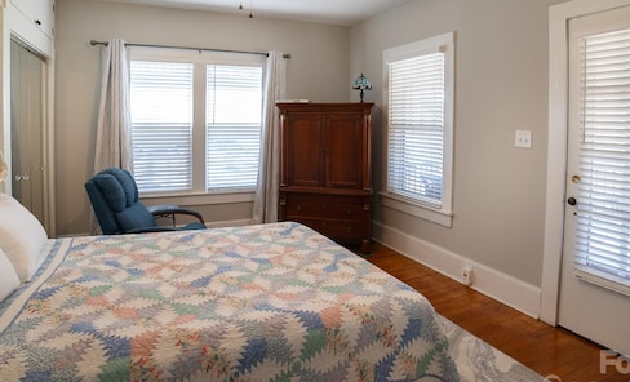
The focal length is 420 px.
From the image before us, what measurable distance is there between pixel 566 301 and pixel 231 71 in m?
3.94

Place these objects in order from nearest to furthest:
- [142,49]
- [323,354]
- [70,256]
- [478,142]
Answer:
[323,354], [70,256], [478,142], [142,49]

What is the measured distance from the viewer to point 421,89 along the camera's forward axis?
406 cm

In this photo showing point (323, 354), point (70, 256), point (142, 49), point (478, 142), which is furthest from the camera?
point (142, 49)

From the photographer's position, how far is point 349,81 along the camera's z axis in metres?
5.34

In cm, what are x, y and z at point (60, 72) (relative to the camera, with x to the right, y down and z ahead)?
(-253, -117, 411)

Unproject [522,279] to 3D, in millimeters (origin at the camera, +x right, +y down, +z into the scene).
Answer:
(1555, 660, 3129)

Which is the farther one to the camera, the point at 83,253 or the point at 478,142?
the point at 478,142

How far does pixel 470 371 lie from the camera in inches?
93.1

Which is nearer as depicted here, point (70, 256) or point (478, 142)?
point (70, 256)

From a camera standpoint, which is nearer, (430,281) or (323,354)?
(323,354)

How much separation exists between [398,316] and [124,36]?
4.06 m

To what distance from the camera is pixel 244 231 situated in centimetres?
293

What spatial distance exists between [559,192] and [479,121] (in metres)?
0.93

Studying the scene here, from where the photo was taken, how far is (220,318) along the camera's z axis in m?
1.64

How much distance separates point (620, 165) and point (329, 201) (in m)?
2.67

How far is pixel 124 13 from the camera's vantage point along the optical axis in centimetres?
427

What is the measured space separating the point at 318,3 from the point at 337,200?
2.08 m

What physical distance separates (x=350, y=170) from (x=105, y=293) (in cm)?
296

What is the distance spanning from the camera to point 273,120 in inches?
192

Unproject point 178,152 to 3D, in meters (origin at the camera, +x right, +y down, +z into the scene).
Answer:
(-1.53, -0.43, 4.68)

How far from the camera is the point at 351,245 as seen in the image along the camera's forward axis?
4.69 meters

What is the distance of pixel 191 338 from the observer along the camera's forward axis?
4.95 ft
